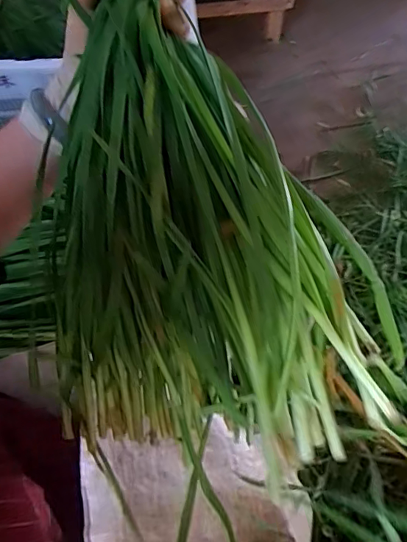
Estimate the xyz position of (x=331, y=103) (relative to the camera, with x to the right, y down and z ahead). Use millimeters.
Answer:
(387, -505, 1380)

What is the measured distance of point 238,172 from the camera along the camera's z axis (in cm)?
24.3

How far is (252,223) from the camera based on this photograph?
0.806 feet

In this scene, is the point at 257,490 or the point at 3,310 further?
the point at 3,310

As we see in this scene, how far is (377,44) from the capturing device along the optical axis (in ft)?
5.020

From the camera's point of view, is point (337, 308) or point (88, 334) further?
point (88, 334)

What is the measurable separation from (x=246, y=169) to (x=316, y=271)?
0.061 meters

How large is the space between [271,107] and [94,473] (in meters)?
1.156

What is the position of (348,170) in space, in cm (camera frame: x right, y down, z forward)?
(38.4, -26.8, 124.0)

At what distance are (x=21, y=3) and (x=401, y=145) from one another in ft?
3.407

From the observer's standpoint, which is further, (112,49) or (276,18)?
(276,18)

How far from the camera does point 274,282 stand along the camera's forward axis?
245 mm

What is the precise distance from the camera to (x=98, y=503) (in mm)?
437

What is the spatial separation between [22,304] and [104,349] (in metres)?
0.335

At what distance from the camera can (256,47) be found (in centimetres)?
145.0

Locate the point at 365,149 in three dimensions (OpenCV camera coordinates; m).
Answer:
(0.445, -0.335, 1.278)

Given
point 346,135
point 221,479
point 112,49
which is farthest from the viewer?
point 346,135

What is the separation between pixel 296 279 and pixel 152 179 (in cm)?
9.3

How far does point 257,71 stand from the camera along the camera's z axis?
147.7cm

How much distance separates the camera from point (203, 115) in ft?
0.846

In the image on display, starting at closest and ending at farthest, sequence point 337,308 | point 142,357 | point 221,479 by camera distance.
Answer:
point 337,308 < point 142,357 < point 221,479

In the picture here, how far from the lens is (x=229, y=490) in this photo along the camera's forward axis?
1.598 feet

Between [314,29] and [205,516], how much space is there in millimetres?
1504
